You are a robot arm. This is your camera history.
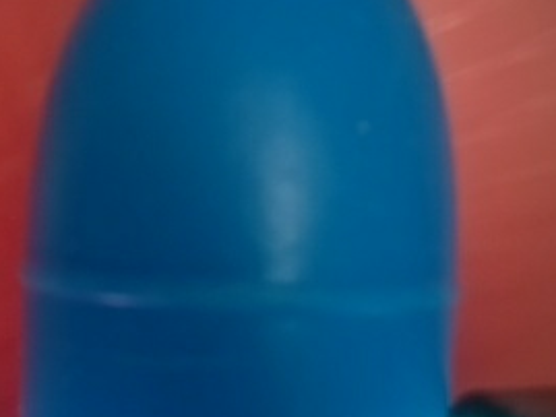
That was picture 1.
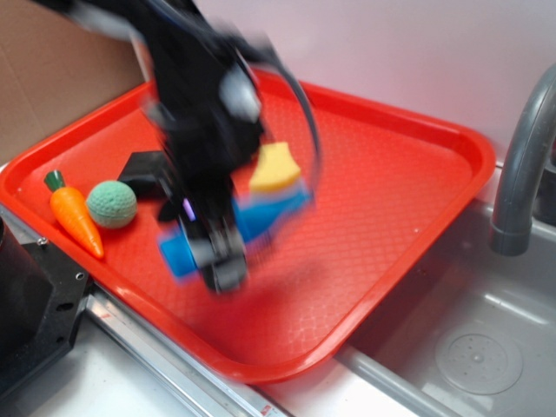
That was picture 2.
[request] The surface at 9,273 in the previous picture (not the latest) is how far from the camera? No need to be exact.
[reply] 110 mm
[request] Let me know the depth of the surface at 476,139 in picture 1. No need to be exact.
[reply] 118 mm
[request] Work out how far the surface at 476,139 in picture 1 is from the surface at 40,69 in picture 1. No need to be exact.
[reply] 73 mm
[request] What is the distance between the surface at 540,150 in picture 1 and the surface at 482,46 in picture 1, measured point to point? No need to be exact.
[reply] 20 mm
